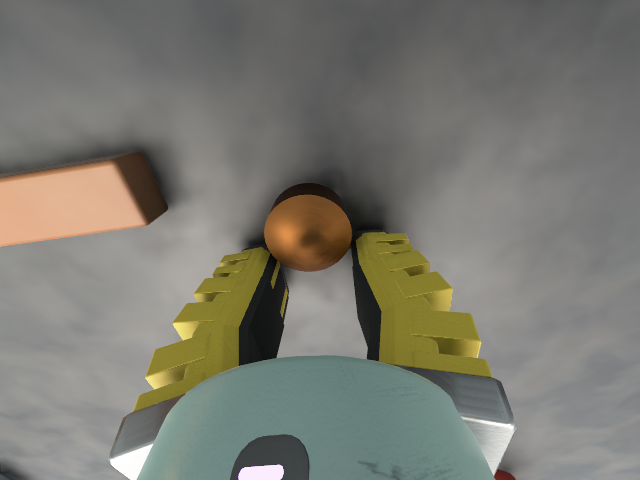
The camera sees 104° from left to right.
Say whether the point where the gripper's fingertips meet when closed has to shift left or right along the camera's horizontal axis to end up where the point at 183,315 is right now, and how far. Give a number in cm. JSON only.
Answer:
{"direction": "left", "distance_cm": 4.3}

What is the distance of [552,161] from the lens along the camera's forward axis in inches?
4.11

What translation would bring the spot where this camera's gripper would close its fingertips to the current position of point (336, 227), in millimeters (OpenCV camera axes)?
(8, -23, -19)

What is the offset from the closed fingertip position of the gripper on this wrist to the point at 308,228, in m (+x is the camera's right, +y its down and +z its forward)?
(-0.003, -0.022, -0.023)

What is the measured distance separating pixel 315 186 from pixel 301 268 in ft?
0.116

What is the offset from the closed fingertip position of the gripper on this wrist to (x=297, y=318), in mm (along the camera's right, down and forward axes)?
(-12, 28, 31)

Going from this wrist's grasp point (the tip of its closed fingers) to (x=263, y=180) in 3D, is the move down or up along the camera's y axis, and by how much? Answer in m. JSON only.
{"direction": "up", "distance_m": 0.043}

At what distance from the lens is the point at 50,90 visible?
0.298 feet

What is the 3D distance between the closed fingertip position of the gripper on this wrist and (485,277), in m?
0.091

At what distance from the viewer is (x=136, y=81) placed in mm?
90

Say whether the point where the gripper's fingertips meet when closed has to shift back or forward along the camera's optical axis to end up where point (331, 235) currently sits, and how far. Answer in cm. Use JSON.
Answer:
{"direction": "back", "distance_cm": 2.0}

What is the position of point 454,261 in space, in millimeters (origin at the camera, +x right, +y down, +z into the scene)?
(69, 11, 129)

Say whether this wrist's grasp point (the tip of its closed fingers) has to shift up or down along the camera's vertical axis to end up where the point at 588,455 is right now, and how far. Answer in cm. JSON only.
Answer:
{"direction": "down", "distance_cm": 18.7}

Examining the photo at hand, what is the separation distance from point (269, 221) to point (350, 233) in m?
0.033

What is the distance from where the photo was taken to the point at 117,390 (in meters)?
0.183

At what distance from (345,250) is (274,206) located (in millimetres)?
34

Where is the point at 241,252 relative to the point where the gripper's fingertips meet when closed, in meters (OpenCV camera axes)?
(-0.035, -0.012, 0.000)

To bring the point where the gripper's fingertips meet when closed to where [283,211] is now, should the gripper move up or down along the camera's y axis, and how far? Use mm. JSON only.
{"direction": "up", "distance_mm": 29}

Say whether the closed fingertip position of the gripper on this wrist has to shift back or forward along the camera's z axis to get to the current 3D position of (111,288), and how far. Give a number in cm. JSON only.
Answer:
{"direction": "forward", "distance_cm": 1.9}

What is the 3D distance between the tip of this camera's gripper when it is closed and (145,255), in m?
0.087
